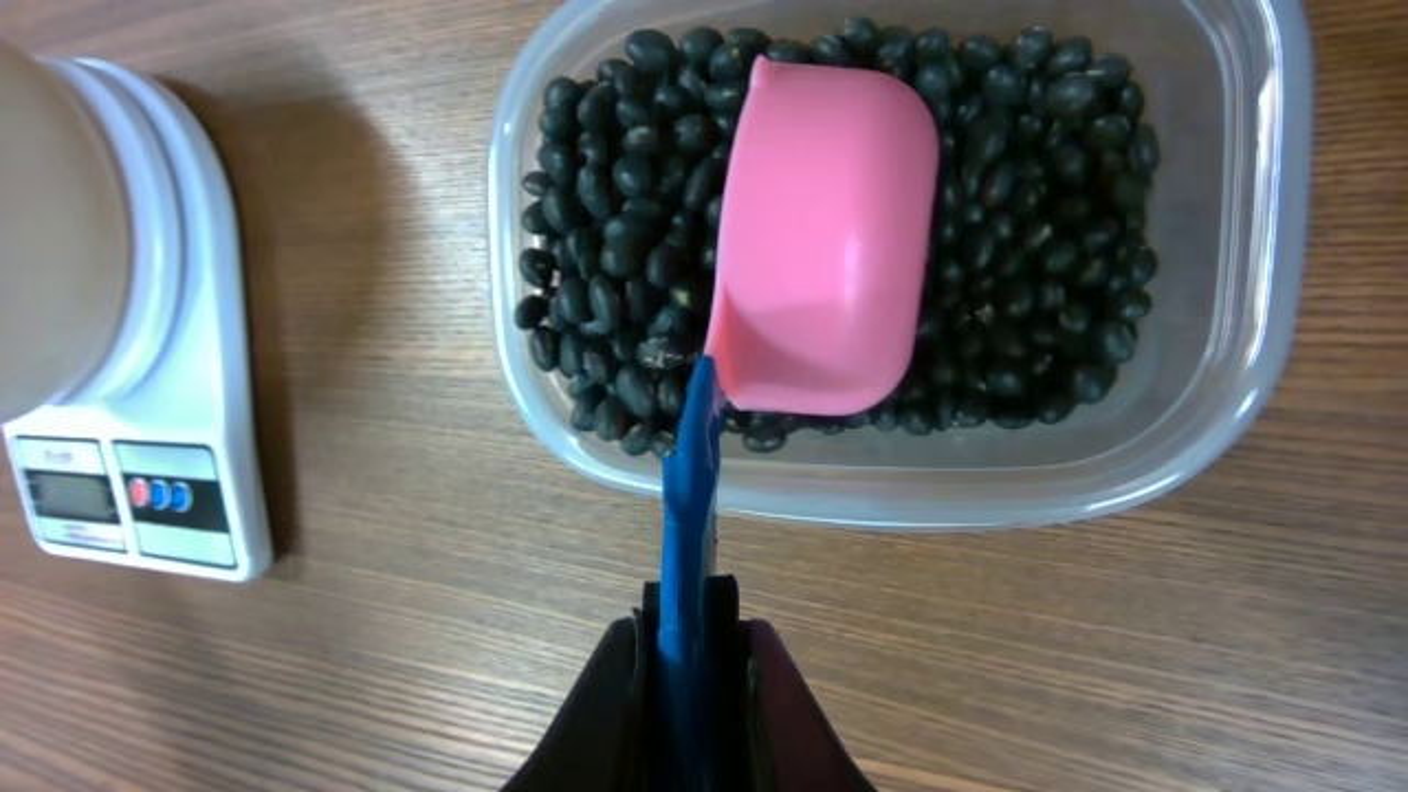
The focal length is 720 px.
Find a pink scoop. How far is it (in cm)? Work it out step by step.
Location: (832, 163)
Edges: (801, 411), (845, 69)
Apparent size = √((845 − 801)² + (411 − 69)²) = 345 px
True size ≈ 6.6 cm
Distance from the camera = focal length × true size / apparent size = 720 × 6.6 / 345 = 13.8 cm
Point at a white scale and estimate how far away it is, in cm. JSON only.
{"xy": [135, 460], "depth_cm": 30.9}
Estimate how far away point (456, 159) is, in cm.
25.9
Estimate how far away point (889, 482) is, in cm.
15.0
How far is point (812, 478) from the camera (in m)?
0.157
